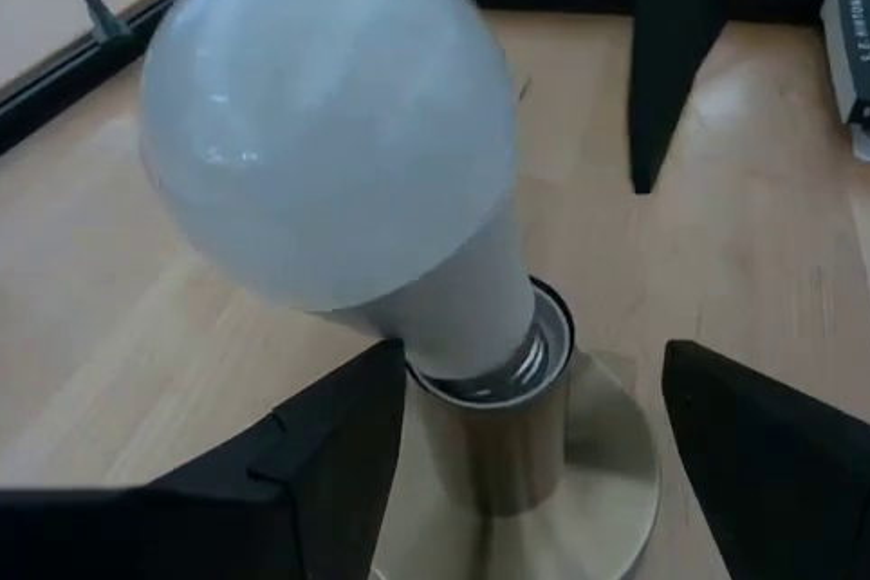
Q: How far should the end effector advance along its axis to be level with the disc at 574,541?
A: 0.04 m
Q: the bulb at 329,98 relative to the jaws, all three axes please
A: 0.03 m left, 0.05 m up and 0.02 m back
Q: In the left-right direction, how far is the disc at 574,541 from the fingers?
A: 0.02 m right
